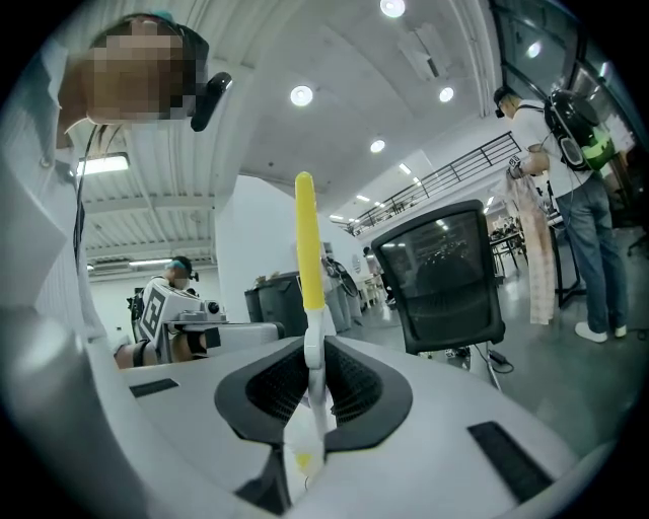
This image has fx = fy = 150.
camera depth of the spot at (365, 214) ... 20.5 feet
foreground pick, the spot at (225, 371) vs the brush at (306, 244) ... the spot at (225, 371)
shallower of the spot at (229, 262) and the spot at (431, 286) ... the spot at (431, 286)
nearer item, the spot at (335, 207) vs the spot at (241, 200) ... the spot at (241, 200)
